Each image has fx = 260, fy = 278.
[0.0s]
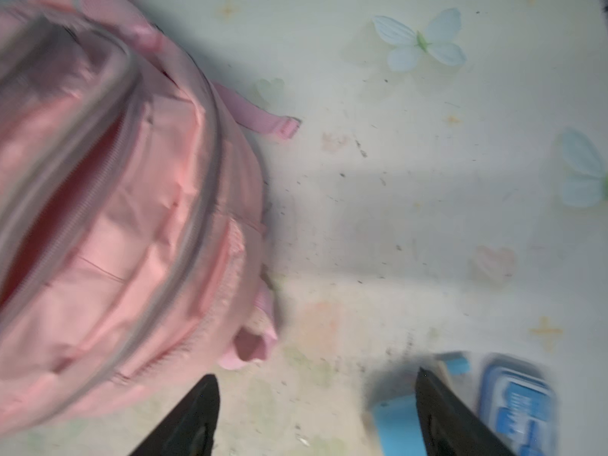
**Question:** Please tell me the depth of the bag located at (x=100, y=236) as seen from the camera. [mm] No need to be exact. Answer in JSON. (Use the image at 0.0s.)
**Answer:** {"result_mm": 166}

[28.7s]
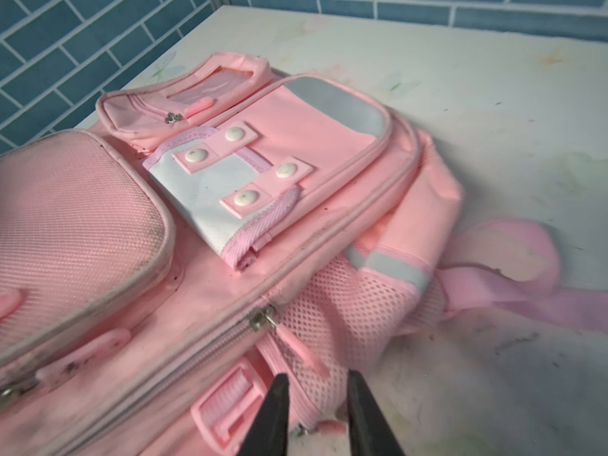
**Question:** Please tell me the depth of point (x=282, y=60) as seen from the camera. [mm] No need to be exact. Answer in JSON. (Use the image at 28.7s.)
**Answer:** {"result_mm": 418}

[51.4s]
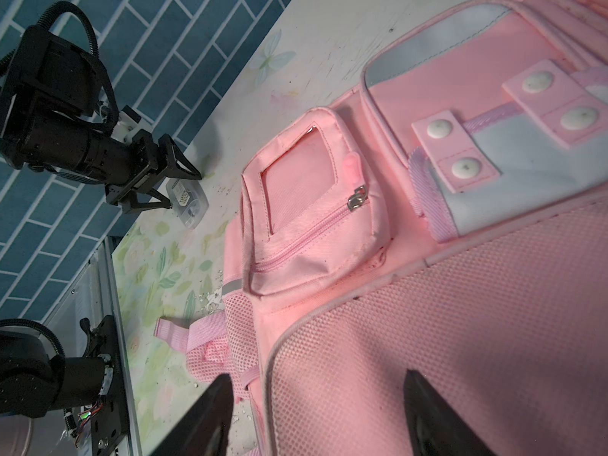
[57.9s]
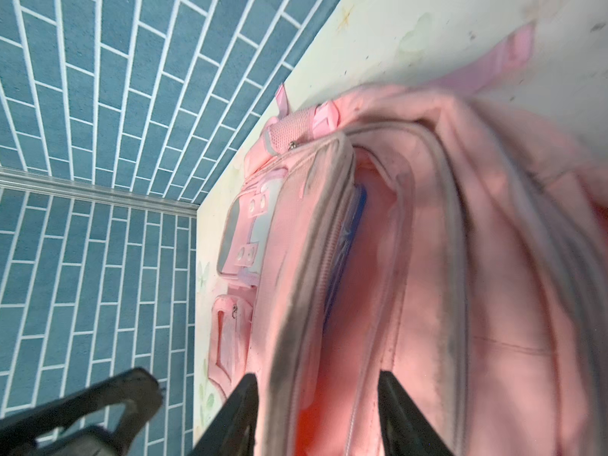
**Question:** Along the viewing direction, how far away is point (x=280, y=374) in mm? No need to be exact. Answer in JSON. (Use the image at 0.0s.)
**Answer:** {"result_mm": 226}

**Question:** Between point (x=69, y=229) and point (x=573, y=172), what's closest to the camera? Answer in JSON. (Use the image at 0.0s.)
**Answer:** {"result": "point (x=69, y=229)"}

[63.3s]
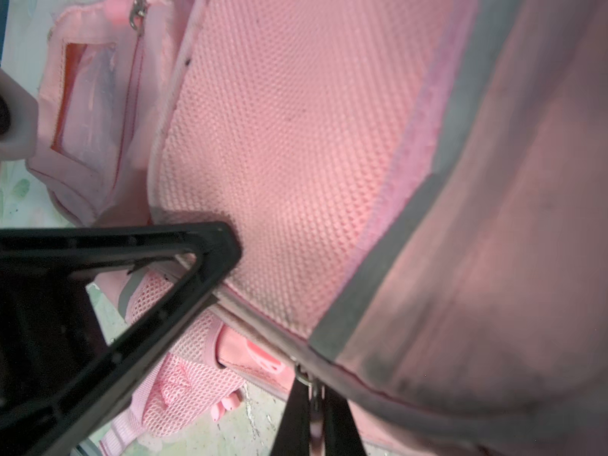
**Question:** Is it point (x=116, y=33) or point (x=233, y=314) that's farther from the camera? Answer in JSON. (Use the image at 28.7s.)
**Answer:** {"result": "point (x=116, y=33)"}

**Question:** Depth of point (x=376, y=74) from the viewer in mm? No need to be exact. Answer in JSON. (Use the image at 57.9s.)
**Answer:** {"result_mm": 287}

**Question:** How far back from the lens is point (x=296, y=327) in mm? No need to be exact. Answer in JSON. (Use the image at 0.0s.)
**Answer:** {"result_mm": 236}

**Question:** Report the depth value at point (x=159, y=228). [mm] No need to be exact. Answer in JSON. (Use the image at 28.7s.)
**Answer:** {"result_mm": 152}

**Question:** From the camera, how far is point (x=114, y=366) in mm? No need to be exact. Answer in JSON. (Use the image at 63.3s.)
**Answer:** {"result_mm": 74}

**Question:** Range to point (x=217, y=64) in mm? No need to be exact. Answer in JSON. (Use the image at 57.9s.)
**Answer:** {"result_mm": 458}

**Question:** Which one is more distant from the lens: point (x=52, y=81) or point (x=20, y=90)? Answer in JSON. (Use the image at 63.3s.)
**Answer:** {"result": "point (x=52, y=81)"}

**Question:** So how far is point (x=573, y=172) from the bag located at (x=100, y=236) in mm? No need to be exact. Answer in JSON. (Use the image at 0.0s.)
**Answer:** {"result_mm": 413}

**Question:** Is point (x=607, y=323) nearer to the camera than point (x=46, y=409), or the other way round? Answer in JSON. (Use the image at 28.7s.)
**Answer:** {"result": "point (x=46, y=409)"}

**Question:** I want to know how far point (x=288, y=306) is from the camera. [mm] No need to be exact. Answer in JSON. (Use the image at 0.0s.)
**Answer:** {"result_mm": 242}

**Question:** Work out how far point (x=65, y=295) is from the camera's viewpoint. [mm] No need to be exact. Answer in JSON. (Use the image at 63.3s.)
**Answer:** {"result_mm": 94}

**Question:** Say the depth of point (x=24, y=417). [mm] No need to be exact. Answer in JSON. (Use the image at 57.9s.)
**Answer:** {"result_mm": 115}

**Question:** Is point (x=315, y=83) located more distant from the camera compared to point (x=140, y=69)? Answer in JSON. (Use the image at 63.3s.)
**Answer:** {"result": false}

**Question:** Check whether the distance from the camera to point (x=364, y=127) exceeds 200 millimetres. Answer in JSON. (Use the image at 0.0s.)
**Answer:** {"result": true}

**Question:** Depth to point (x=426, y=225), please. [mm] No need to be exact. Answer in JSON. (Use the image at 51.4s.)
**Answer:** {"result_mm": 148}

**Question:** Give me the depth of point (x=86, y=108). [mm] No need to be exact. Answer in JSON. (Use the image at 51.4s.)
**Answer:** {"result_mm": 322}

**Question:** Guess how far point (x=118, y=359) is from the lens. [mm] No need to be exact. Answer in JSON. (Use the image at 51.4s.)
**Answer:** {"result_mm": 413}

